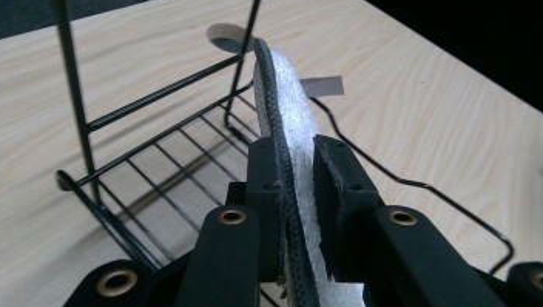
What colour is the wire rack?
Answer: The wire rack is black.
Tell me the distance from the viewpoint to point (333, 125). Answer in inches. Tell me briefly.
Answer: 11.4 in or so.
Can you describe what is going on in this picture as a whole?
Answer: A gripper is holding a thin, greyish-white fabric-like item with a dark edge between its two jaws. Behind it, a wire rack stands on a table with a pale wood-grain surface. A round hole is visible in the tabletop, and the top right corner of the view is very dark.
